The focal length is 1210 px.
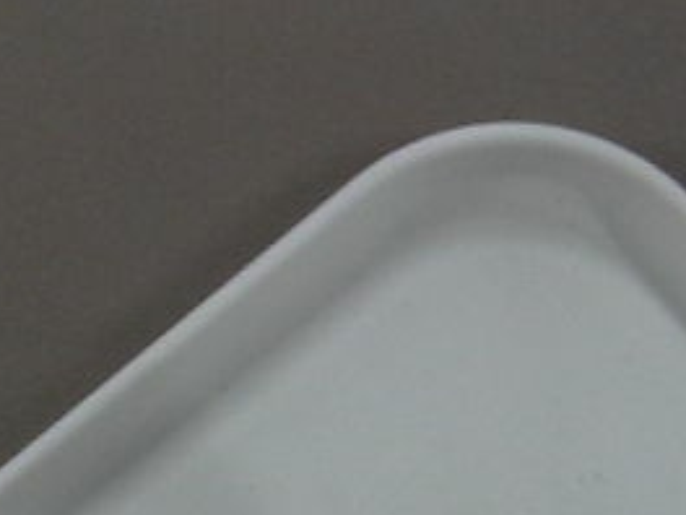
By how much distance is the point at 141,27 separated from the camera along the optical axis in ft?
0.62

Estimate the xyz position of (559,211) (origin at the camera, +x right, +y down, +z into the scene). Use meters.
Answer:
(0.032, -0.007, 0.179)

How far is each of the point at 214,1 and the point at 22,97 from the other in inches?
1.30

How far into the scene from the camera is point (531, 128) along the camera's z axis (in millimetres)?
172

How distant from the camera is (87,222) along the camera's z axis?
0.605ft

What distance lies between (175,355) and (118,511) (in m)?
0.03

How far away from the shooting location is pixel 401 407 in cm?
17.8

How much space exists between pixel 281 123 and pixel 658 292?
6.2cm

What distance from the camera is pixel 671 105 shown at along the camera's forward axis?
18.4 cm

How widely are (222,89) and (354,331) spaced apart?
4.2 cm

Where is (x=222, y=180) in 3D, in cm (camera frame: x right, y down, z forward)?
(-1.8, -1.2, 18.5)

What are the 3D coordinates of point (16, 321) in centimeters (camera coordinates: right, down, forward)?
(-4.9, 1.0, 18.2)

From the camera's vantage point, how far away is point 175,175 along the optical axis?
18.5cm

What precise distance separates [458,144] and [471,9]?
0.088 feet

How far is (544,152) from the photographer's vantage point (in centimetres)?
17.3

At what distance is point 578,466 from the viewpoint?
17.6cm

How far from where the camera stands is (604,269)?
0.590 feet

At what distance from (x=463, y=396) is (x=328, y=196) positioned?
0.04 meters
